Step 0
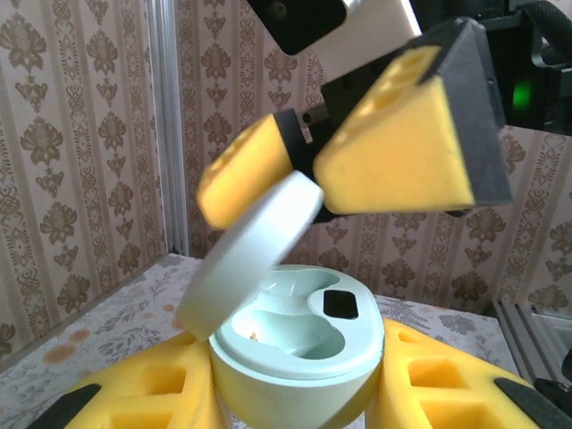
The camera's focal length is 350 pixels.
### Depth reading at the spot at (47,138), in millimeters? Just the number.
537

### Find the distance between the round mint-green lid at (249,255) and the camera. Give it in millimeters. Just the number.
62

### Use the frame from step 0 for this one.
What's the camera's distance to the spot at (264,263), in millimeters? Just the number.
63

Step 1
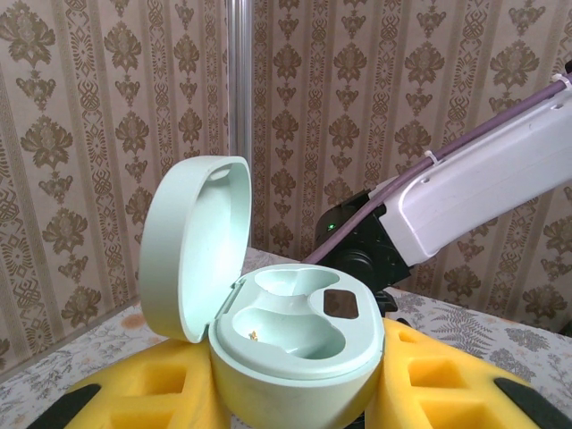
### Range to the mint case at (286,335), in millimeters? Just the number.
88

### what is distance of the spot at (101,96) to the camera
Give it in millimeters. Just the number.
541

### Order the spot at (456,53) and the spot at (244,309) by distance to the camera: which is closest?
spot at (244,309)

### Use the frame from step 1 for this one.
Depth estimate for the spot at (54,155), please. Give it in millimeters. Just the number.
498

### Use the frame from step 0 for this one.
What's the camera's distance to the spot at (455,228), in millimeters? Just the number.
674

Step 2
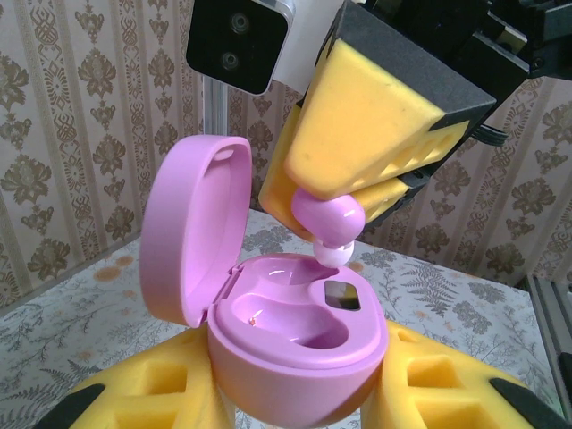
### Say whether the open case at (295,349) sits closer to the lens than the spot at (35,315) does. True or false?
True

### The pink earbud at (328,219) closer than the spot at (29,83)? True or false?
True

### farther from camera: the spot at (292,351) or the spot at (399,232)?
spot at (399,232)

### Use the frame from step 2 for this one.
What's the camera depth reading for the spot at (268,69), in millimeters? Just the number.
161

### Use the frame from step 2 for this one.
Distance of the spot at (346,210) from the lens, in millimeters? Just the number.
91

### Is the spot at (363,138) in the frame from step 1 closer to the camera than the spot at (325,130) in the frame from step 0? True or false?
False

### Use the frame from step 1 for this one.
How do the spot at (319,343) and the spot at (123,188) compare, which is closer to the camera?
spot at (319,343)

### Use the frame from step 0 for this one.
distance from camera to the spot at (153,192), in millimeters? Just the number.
797

